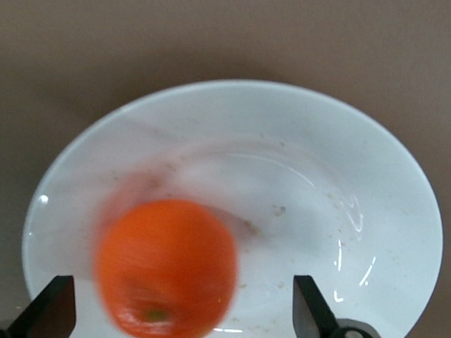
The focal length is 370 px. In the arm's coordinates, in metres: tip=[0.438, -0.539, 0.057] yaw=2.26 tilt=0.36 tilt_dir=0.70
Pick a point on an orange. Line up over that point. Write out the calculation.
Orange: at (165, 259)
Going straight down, the gripper lands at: (187, 238)
Gap right in the picture ≈ -0.011 m
Gap up in the picture ≈ -0.006 m
Picture right, in the arm's axes = (cos(yaw), sin(yaw)) = (cos(2.26), sin(2.26)) = (-0.636, 0.772)
Picture up, in the arm's axes = (-sin(yaw), cos(yaw)) = (-0.772, -0.636)
Move = gap right * picture right + gap up * picture up = -0.011 * (-0.636, 0.772) + (-0.006) * (-0.772, -0.636) = (0.012, -0.005) m
Target = tip + move = (0.438, -0.539) + (0.012, -0.005) = (0.450, -0.544) m
Length of the move = sqrt(0.012^2 + (-0.005)^2) = 0.013 m
Already lined up (within 0.02 m)? 0.013 < 0.02, so yes
